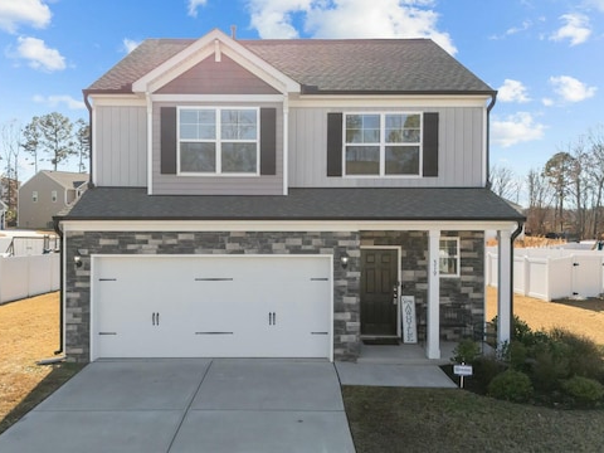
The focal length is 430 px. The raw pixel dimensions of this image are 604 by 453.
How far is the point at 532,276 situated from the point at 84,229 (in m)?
15.6

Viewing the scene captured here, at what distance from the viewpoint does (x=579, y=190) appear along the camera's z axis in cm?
4264

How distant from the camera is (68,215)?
8236 mm

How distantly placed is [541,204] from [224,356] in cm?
4848

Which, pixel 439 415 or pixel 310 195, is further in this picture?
pixel 310 195

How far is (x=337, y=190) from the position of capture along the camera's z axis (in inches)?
388

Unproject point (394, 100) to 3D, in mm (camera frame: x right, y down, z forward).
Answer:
(2131, -2935, 9973)

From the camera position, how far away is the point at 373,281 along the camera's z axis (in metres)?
10.2

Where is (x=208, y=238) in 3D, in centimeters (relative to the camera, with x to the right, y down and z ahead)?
(-193, 24, 867)

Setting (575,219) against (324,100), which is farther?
(575,219)

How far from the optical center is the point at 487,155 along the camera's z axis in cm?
1019

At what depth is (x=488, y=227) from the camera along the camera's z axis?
8.80 metres

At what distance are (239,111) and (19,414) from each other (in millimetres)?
6943

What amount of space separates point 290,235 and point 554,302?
38.4 feet

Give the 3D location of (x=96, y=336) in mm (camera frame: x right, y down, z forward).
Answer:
(-4227, 2256, 8552)

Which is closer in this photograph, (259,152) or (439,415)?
(439,415)

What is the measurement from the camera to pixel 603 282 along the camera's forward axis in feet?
53.1

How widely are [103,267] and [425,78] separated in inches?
339

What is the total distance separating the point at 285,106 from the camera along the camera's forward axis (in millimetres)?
9413

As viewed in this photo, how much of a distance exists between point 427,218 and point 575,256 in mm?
10617

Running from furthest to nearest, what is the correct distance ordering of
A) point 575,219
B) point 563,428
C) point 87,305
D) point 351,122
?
point 575,219 > point 351,122 > point 87,305 > point 563,428

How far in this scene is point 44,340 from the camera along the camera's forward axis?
990 centimetres

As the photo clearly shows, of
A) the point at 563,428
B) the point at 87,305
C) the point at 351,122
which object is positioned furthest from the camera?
the point at 351,122
